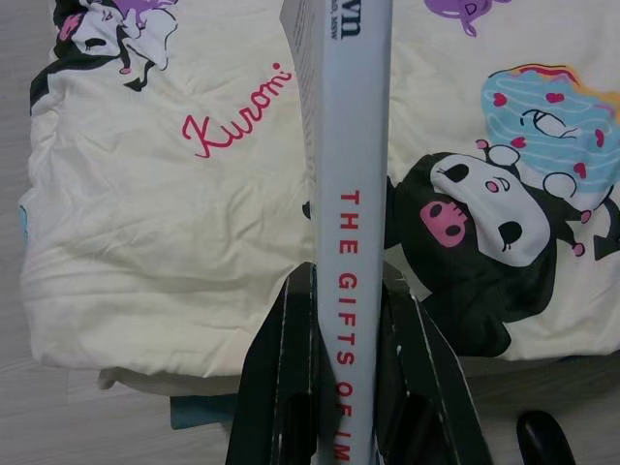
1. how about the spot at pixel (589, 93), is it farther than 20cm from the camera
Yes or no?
Yes
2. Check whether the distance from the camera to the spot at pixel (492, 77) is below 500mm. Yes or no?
Yes
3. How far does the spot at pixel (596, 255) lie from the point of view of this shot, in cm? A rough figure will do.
32cm
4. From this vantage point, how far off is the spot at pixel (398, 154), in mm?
345mm
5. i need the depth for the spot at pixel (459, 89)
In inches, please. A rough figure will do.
14in
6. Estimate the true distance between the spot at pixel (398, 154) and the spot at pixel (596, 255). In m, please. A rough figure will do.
0.18m
